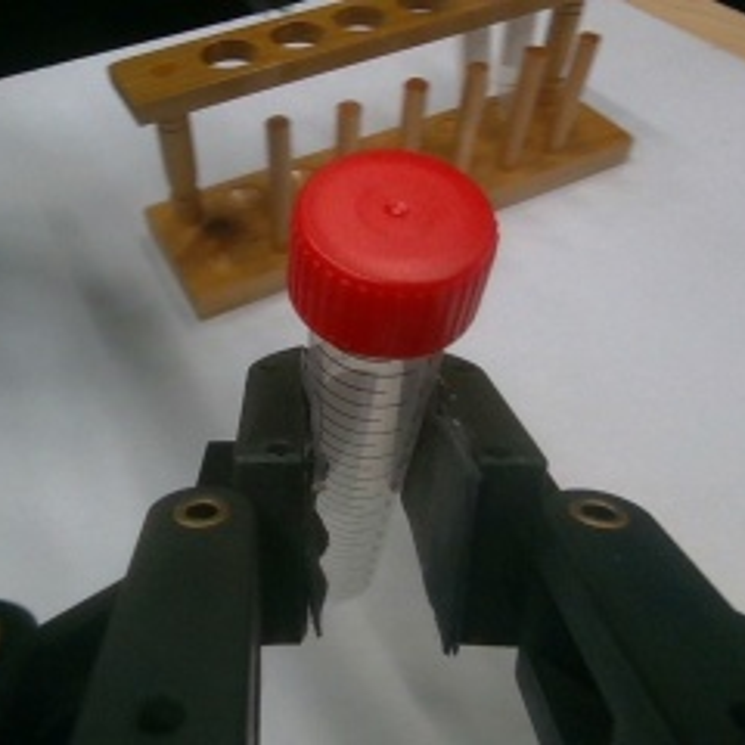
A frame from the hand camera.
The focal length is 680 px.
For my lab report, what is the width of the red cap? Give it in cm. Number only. 1.9
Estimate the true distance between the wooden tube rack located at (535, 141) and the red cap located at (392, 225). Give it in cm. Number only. 30.9
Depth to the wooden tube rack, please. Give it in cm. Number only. 33.4
